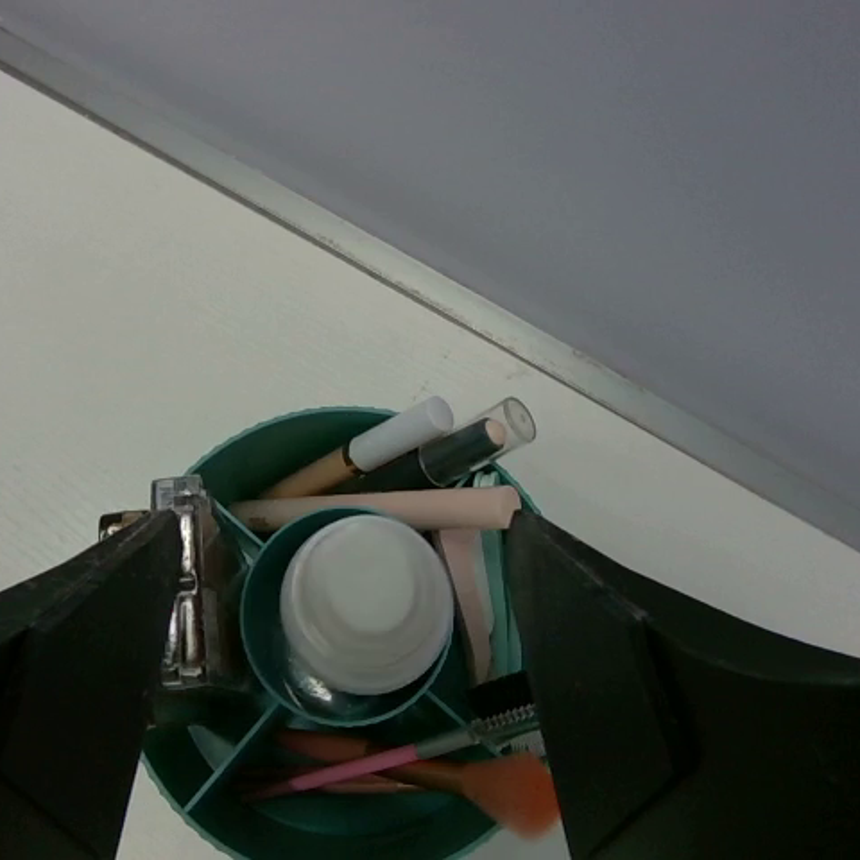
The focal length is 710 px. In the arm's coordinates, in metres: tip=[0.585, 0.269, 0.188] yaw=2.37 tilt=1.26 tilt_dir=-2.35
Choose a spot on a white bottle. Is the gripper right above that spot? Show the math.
White bottle: pixel (364, 601)
Where the gripper would land: (338, 575)
Gap right in the image ≈ 0.007 m
Gap up in the image ≈ -0.007 m
Image right, in the arm's axes = (cos(yaw), sin(yaw)) = (cos(2.37), sin(2.37)) = (-0.717, 0.697)
Image up, in the arm's axes = (-sin(yaw), cos(yaw)) = (-0.697, -0.717)
Move = gap right × image right + gap up × image up = 0.007 × (-0.717, 0.697) + (-0.007) × (-0.697, -0.717) = (0.000, 0.010) m
Target = tip + move = (0.585, 0.269) + (0.000, 0.010) = (0.585, 0.279) m
Distance to move = √(0.000² + 0.010²) = 0.010 m
Lined up (within 0.02 m)? 0.010 < 0.02, so yes
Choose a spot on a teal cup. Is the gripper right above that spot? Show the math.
Teal cup: pixel (310, 439)
Where the gripper would land: (338, 575)
Gap right in the image ≈ -0.011 m
Gap up in the image ≈ 0.060 m
Image right, in the arm's axes = (cos(yaw), sin(yaw)) = (cos(2.37), sin(2.37)) = (-0.717, 0.697)
Image up, in the arm's axes = (-sin(yaw), cos(yaw)) = (-0.697, -0.717)
Move = gap right × image right + gap up × image up = -0.011 × (-0.717, 0.697) + 0.060 × (-0.697, -0.717) = (-0.034, -0.051) m
Target = tip + move = (0.585, 0.269) + (-0.034, -0.051) = (0.551, 0.218) m
Distance to move = √((-0.034)² + (-0.051)²) = 0.061 m
Lined up (within 0.02 m)? 0.061 ≥ 0.02, so no
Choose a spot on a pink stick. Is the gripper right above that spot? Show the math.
Pink stick: pixel (346, 771)
Where the gripper would land: (338, 575)
Gap right in the image ≈ 0.003 m
Gap up in the image ≈ -0.052 m
Image right, in the arm's axes = (cos(yaw), sin(yaw)) = (cos(2.37), sin(2.37)) = (-0.717, 0.697)
Image up, in the arm's axes = (-sin(yaw), cos(yaw)) = (-0.697, -0.717)
Move = gap right × image right + gap up × image up = 0.003 × (-0.717, 0.697) + (-0.052) × (-0.697, -0.717) = (0.034, 0.039) m
Target = tip + move = (0.585, 0.269) + (0.034, 0.039) = (0.619, 0.308) m
Distance to move = √(0.034² + 0.039²) = 0.052 m
Lined up (within 0.02 m)? 0.052 ≥ 0.02, so no
